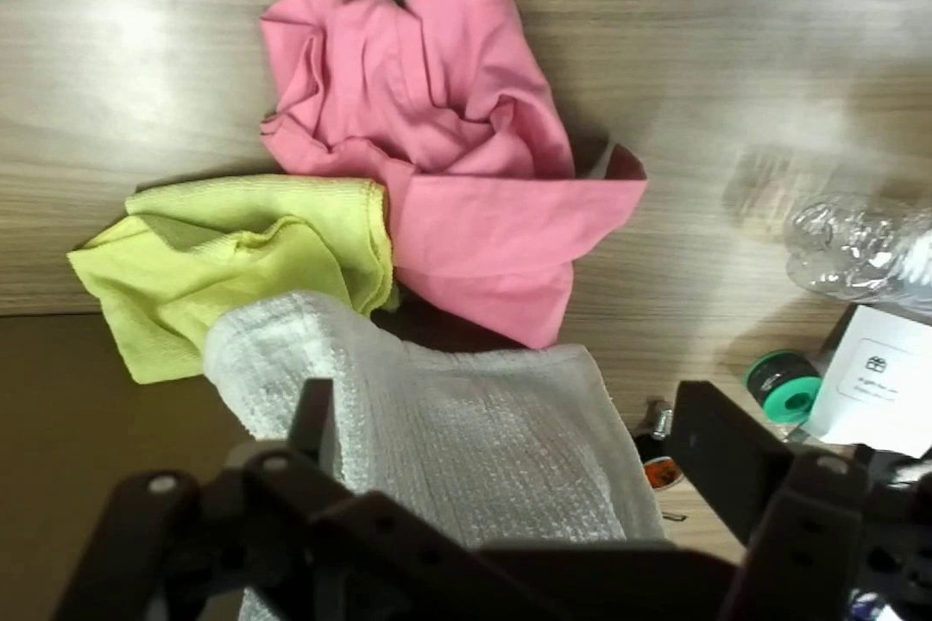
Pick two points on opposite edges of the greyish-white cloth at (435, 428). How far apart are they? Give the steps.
Actual span ≈ 21.7 cm
Edge pixels: (215, 384), (641, 469)
Span in pixels = sqrt((641 - 215)^2 + (469 - 384)^2) = 434 px
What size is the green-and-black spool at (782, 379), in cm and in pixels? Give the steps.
Actual span ≈ 5.9 cm
Edge pixels: (765, 355), (808, 416)
Span in pixels = sqrt((808 - 765)^2 + (416 - 355)^2) = 75 px
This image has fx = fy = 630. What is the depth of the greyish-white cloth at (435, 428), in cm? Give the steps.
Distance from the camera = focal length * actual span / span in pixels = 630 * 21.7 / 434 = 31.5 cm
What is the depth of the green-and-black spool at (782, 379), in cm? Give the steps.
Distance from the camera = focal length * actual span / span in pixels = 630 * 5.9 / 75 = 49.6 cm
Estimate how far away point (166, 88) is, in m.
0.354
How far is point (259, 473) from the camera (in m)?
0.112
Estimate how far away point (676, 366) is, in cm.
50.2
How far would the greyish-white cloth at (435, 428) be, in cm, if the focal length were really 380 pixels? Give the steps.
Distance from the camera = focal length * actual span / span in pixels = 380 * 21.7 / 434 = 19.0 cm
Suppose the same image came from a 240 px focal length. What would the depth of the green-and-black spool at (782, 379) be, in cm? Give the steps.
Distance from the camera = focal length * actual span / span in pixels = 240 * 5.9 / 75 = 18.9 cm
